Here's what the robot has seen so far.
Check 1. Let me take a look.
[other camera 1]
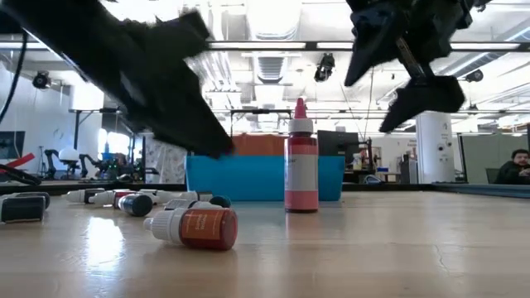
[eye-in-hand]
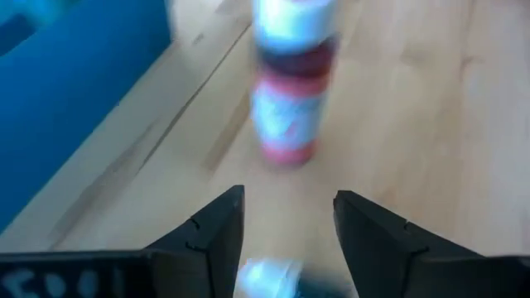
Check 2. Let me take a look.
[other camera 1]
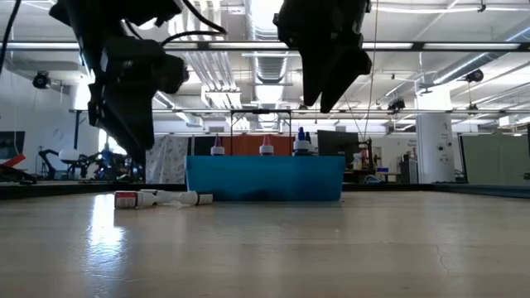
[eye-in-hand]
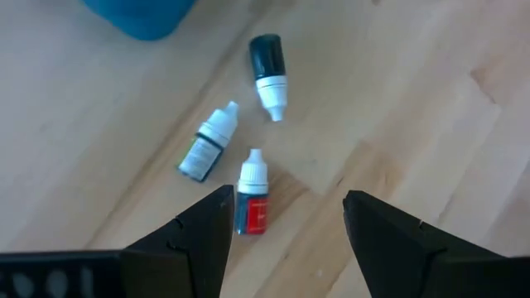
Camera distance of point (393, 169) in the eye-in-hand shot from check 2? Around 7.9 in.
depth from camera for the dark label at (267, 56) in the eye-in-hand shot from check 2 Depth: 6.3 in.
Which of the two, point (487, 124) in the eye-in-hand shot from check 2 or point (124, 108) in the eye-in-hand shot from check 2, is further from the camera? Point (487, 124) in the eye-in-hand shot from check 2 is the more distant one.
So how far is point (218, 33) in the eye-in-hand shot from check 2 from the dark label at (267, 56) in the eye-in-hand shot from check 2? Around 1.5 in.
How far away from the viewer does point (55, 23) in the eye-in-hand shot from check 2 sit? Depth: 5.9 in.
